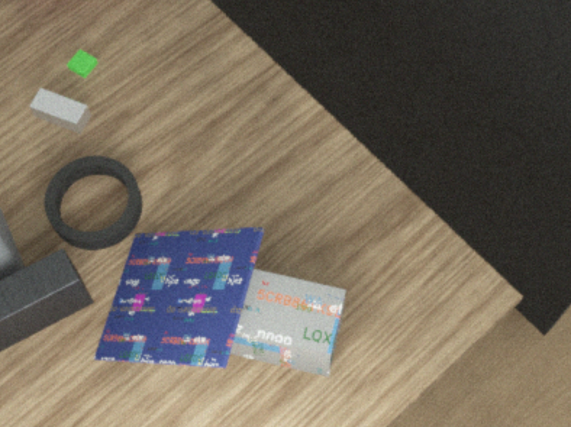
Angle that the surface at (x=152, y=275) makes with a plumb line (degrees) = 55
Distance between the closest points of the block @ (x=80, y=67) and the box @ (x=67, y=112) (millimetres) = 39
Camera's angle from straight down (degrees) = 23
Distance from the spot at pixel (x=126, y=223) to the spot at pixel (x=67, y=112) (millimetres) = 149
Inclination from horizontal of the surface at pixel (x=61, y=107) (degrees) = 1
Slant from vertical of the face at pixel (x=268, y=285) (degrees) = 90
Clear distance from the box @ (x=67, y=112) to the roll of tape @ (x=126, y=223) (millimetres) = 41
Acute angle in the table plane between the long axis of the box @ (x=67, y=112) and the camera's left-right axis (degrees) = 23
